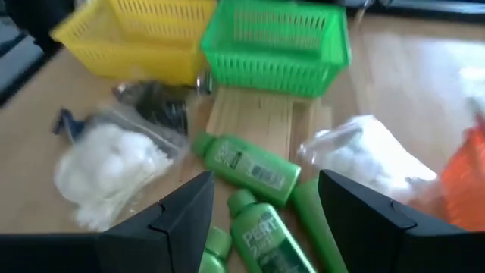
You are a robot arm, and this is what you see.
**Question:** How far would the fingers have to move in a straight line to touch the cap at (241, 199)? Answer in a sentence.
**Answer:** The cap at (241, 199) sits 8.8 cm from the gripper's fingertips.

**Question:** how far left-right is the small green bottle at (217, 243) relative to the hand
Answer in a sentence.
**Answer:** The left/right displacement of the small green bottle at (217, 243) relative to the tool tip is 3.1 cm to the left.

**Question:** Camera distance of the small green bottle at (217, 243)? Answer in a sentence.
**Answer:** Along the camera's viewing axis, the small green bottle at (217, 243) is 17.1 cm out.

**Question:** I'd like to know the vertical offset, gripper frame, from my fingers' line to the small green bottle at (217, 243). Answer in a sentence.
**Answer:** The TCP, moving up or down in the tool frame to center on the small green bottle at (217, 243), needs to go 7.4 cm down.

